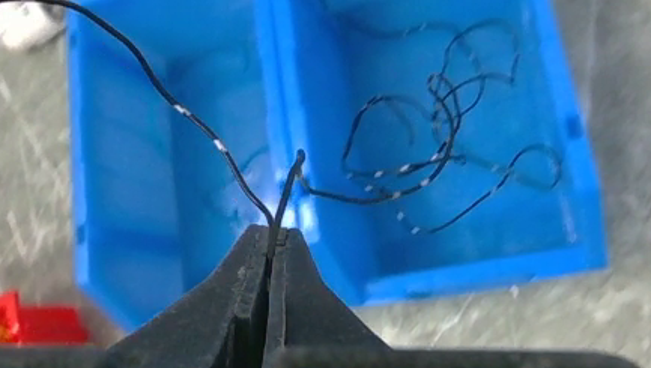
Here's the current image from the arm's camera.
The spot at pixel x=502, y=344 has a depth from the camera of 42.1 cm.
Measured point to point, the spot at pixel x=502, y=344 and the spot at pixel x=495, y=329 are 1.0 cm apart.
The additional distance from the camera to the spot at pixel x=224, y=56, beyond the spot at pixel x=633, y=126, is 10.2 cm.
